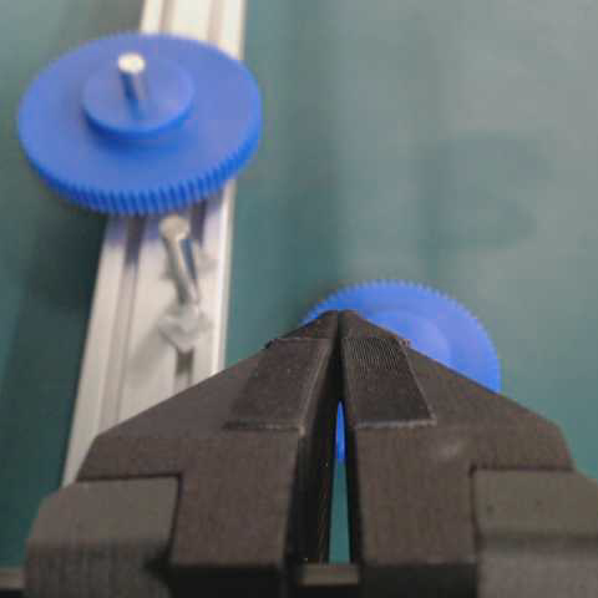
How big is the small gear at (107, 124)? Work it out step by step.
Real size ≈ 12.7 cm
Opposite edges: (18, 124), (261, 124)
Size in the image = 261 − 18 = 243 px
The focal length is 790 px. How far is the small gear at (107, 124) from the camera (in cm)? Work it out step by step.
Depth = focal length × real size ÷ size in the image = 790 × 12.7 ÷ 243 = 41.3 cm
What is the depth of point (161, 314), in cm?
38.0
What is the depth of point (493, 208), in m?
0.464
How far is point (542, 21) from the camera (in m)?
0.569
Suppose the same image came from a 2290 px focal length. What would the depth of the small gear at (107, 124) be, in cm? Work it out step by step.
Depth = focal length × real size ÷ size in the image = 2290 × 12.7 ÷ 243 = 119.7 cm
